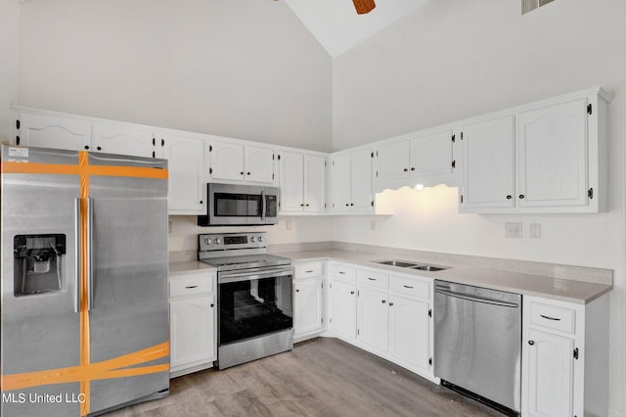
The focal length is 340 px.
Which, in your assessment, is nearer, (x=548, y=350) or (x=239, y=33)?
(x=548, y=350)

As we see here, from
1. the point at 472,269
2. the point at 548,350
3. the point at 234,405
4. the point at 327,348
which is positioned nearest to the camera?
the point at 548,350

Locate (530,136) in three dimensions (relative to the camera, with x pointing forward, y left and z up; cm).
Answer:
(250, -161, 53)

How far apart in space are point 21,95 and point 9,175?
1.18 m

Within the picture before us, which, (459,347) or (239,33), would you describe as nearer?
(459,347)

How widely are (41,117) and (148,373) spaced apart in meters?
2.14

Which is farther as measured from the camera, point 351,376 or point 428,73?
point 428,73

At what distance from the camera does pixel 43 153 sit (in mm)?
2217

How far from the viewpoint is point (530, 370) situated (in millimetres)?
2238

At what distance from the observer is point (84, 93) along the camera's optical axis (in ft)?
10.3

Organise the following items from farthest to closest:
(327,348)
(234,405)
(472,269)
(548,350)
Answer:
(327,348)
(472,269)
(234,405)
(548,350)

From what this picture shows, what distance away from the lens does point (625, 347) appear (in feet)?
7.63

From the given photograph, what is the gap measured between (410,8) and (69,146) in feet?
12.1

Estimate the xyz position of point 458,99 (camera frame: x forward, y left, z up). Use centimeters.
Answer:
(337, -145, 109)

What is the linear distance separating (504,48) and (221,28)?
118 inches

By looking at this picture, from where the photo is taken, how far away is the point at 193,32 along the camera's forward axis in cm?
373

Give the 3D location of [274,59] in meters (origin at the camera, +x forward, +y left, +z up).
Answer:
(4.39, 0.50, 1.94)

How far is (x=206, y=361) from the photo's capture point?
307cm

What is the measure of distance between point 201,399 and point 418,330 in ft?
6.12

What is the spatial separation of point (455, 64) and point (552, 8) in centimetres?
86

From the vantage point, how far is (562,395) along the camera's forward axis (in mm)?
2098

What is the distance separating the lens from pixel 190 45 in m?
3.71

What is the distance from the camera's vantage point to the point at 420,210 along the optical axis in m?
3.66
